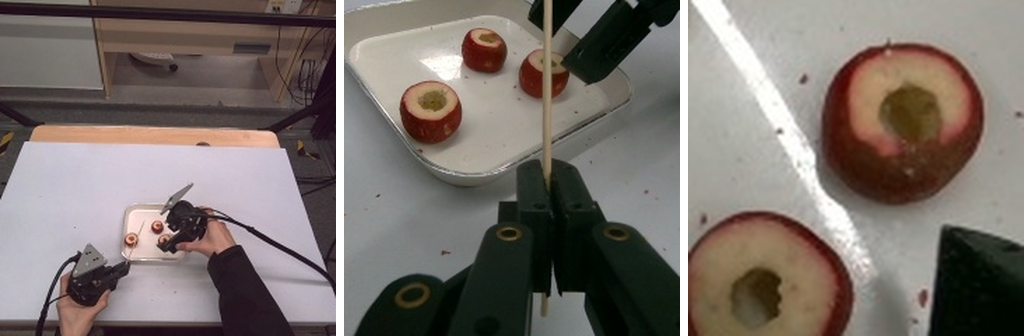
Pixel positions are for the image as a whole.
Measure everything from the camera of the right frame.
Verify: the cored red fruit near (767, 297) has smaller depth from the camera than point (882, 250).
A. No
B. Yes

B

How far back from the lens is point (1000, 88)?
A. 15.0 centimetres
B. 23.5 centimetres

A

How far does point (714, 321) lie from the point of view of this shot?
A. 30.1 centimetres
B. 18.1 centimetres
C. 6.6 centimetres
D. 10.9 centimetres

D

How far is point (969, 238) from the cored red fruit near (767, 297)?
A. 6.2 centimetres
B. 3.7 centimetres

B

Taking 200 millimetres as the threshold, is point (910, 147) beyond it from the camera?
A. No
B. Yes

A

